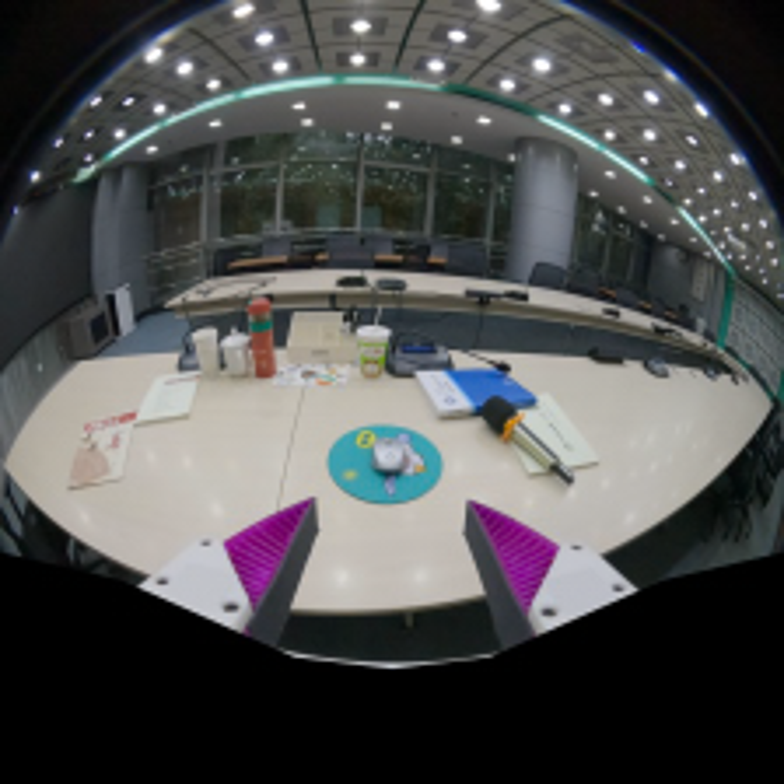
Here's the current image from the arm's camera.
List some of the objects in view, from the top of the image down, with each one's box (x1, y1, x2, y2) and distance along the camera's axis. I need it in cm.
1. red thermos bottle: [248, 298, 276, 378], 74.5 cm
2. beige box: [287, 312, 357, 364], 94.5 cm
3. green and white cup: [357, 326, 392, 378], 80.9 cm
4. blue folder: [444, 368, 536, 413], 81.0 cm
5. white notebook: [136, 374, 200, 424], 69.1 cm
6. white notebook: [511, 392, 598, 472], 72.3 cm
7. black microphone: [480, 396, 574, 483], 63.3 cm
8. round teal mouse pad: [329, 424, 441, 504], 58.6 cm
9. white computer mouse: [371, 438, 406, 472], 55.8 cm

